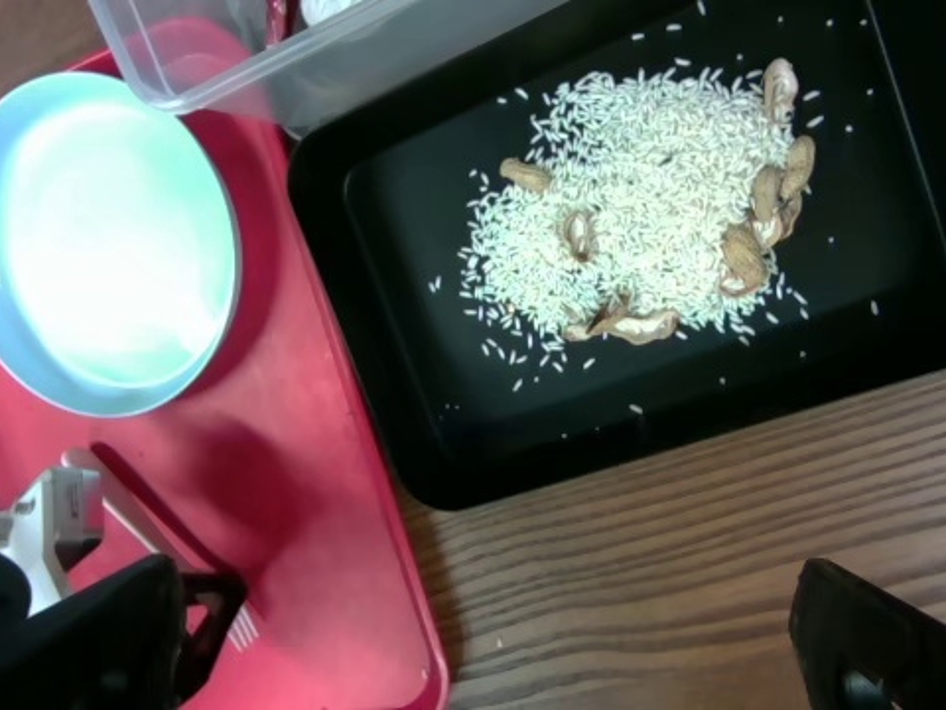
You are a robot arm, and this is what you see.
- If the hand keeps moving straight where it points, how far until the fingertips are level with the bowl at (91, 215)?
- 11.2 inches in the pointing direction.
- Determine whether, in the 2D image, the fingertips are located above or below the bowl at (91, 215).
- In the 2D image, the fingertips are below the bowl at (91, 215).
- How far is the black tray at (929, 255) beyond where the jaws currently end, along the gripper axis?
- Roughly 7.5 inches ahead of the tips.
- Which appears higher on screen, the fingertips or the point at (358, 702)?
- In the photo, the fingertips appear higher than the point at (358, 702).
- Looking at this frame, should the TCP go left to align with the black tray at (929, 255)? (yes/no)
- no
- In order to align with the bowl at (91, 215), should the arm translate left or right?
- Easy: left.
